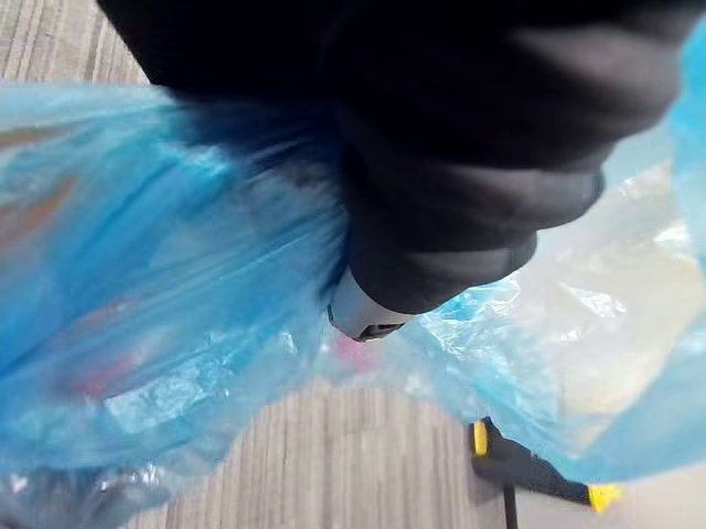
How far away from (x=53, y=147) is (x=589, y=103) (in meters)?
0.12

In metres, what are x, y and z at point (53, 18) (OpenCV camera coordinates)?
(-0.476, -0.394, 0.501)

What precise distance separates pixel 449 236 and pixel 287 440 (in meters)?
0.77

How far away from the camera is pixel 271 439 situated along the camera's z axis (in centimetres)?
69.7

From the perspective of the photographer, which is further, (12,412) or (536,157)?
(12,412)

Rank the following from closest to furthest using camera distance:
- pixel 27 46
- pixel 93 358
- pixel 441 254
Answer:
pixel 441 254, pixel 93 358, pixel 27 46

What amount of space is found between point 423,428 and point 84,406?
1.09 meters

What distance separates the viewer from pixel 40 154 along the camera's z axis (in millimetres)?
83

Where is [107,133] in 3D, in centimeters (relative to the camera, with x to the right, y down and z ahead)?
(-6.3, -3.4, 8.2)

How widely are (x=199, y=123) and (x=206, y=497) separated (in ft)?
2.32

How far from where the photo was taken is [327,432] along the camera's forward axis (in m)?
0.81

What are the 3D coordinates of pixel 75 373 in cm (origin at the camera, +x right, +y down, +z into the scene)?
(-9.1, 3.2, 10.6)

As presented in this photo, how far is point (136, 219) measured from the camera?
9.0 centimetres

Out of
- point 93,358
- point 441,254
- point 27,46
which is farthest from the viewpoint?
point 27,46

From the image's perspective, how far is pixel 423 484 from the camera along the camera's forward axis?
1.03 m

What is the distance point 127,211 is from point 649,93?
113 mm

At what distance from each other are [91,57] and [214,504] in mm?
783

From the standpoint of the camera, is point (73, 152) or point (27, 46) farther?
point (27, 46)

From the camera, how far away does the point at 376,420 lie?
92.9cm

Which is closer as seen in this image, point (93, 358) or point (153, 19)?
point (153, 19)

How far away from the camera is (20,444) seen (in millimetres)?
106

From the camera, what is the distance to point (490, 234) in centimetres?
7.0

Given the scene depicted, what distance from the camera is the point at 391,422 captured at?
3.177 feet
